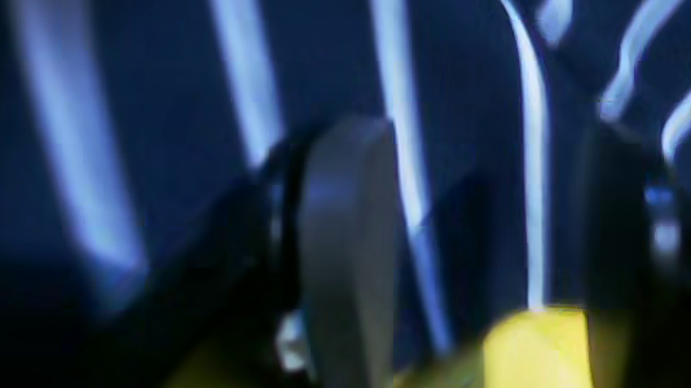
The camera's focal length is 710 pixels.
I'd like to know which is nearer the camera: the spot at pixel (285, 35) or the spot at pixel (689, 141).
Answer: The spot at pixel (285, 35).
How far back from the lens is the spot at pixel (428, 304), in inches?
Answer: 5.8 inches.
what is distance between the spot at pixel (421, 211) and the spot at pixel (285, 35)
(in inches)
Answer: 1.7 inches.
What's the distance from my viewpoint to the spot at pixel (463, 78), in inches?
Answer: 5.6 inches.
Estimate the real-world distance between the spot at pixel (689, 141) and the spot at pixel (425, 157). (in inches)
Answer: 3.3 inches.
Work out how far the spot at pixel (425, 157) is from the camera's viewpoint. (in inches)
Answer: 5.6 inches.
